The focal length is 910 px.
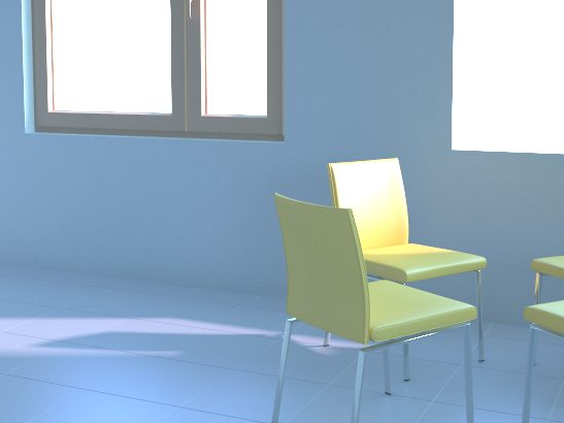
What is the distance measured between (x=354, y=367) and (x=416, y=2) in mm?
1528

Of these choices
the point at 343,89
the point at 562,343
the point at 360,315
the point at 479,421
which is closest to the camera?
the point at 360,315

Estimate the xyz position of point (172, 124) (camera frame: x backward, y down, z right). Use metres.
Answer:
(-4.40, -0.42, -0.53)

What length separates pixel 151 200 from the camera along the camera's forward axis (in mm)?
4450

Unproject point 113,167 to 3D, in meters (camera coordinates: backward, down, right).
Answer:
(-4.51, -0.22, -0.84)

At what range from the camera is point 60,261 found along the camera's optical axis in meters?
4.73

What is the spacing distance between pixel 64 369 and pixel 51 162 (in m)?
1.68

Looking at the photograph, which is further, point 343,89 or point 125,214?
point 125,214

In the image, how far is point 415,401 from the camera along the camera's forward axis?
2.98 meters

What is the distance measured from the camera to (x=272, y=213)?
165 inches

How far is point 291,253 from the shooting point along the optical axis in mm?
2671

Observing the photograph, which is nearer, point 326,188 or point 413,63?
point 413,63

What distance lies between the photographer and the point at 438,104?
12.5 feet

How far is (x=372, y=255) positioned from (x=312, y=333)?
0.51m

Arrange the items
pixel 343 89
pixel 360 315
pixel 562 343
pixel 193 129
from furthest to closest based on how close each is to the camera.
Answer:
pixel 193 129, pixel 343 89, pixel 562 343, pixel 360 315

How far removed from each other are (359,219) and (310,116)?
29.3 inches

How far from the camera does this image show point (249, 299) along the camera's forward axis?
4.20m

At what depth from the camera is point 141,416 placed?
2.84 m

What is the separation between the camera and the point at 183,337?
3630mm

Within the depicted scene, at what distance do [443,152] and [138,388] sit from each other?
5.27 ft

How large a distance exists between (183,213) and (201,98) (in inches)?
21.9

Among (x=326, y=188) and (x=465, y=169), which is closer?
(x=465, y=169)

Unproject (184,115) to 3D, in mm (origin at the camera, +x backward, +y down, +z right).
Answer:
(-4364, -464, -471)
